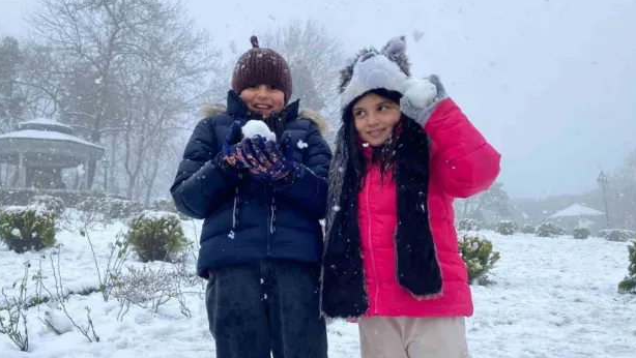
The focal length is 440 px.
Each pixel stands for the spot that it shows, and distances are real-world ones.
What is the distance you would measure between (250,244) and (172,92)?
25.8 m

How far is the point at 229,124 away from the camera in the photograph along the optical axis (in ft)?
6.78

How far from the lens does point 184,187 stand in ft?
6.02

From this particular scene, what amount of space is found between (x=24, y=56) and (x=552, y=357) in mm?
30742

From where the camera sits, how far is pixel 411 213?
1.87m

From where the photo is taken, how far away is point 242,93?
6.92 feet

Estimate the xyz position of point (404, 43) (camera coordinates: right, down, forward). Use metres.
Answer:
(0.41, -0.64, 2.10)

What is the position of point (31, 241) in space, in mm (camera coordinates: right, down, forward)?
(-4917, 1077, 7472)

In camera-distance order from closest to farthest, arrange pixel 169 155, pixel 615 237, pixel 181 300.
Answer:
pixel 181 300
pixel 615 237
pixel 169 155

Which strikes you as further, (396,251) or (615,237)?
(615,237)

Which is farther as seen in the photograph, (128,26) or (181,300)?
(128,26)

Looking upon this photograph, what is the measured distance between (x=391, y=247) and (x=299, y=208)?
44cm

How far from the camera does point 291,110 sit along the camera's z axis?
6.97 feet

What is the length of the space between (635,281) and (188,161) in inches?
299

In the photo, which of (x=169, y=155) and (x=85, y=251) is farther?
(x=169, y=155)

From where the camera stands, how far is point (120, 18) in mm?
23349

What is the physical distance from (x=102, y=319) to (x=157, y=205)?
13.1 meters

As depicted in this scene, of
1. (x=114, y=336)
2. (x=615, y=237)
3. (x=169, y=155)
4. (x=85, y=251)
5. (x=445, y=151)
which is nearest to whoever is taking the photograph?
(x=445, y=151)

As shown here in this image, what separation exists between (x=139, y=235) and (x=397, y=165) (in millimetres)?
6571

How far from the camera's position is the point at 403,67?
6.76 ft

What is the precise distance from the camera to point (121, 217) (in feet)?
50.8

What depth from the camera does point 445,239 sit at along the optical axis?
1911 mm

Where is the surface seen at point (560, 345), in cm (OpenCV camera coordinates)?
(236, 162, 431)
